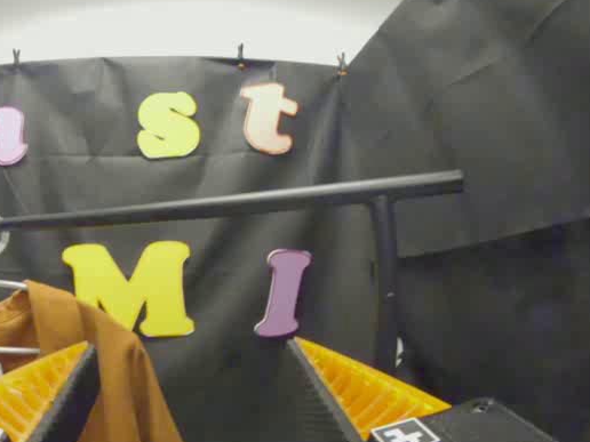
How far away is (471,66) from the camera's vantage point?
2.311 feet

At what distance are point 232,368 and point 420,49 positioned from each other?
1.127m

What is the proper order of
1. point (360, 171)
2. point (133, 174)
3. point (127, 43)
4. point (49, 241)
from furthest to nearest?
point (127, 43) → point (360, 171) → point (133, 174) → point (49, 241)

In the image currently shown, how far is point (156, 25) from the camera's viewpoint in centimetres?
156.4

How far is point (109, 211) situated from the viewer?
0.276 meters

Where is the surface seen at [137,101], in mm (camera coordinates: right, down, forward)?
(-481, -437, 1023)

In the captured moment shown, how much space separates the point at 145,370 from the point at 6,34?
2.172 meters

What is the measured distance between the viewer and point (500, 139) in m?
0.654

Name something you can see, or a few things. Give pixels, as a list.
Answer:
- black upright post [388, 275]

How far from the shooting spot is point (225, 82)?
3.810ft

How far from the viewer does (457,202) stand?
0.779 meters

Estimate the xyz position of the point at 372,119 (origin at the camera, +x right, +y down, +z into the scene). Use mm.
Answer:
(264, -360, 1128)

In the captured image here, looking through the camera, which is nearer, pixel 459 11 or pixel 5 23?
pixel 459 11

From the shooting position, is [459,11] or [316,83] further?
[316,83]

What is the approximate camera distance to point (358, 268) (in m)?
1.101

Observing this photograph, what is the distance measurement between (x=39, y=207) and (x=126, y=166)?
0.292 metres

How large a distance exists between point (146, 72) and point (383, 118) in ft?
2.588

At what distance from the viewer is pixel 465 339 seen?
710mm
